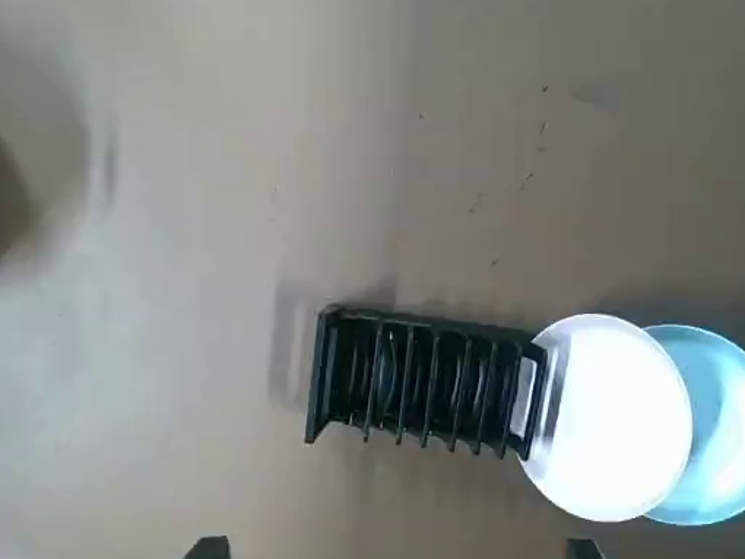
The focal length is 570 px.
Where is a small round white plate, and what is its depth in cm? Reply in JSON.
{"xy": [614, 429], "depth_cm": 52.8}
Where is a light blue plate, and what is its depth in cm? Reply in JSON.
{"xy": [738, 451], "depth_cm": 51.8}
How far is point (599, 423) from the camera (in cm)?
53.7
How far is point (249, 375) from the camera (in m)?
0.570
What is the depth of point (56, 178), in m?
0.533
